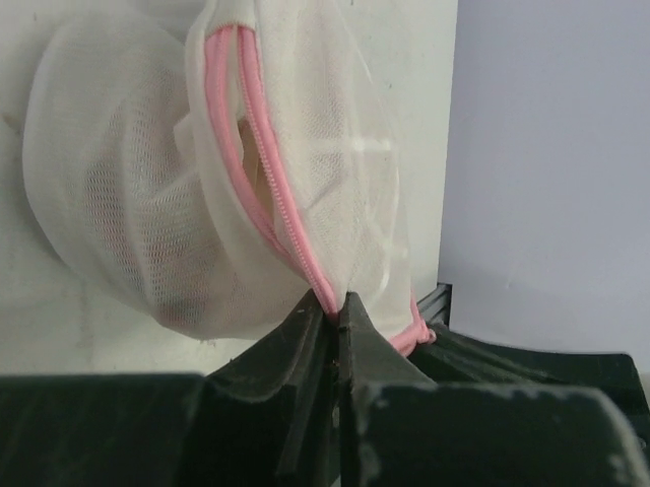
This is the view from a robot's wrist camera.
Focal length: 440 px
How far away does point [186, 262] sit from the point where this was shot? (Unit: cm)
The depth is 15 centimetres.
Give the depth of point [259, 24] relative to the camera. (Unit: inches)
Estimated at 4 inches.
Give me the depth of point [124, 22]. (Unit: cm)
It's 20 centimetres away.
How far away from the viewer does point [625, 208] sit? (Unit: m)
I'd estimate 0.60 metres.
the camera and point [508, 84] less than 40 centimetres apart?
no
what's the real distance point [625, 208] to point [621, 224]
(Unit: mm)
The distance is about 24 millimetres.
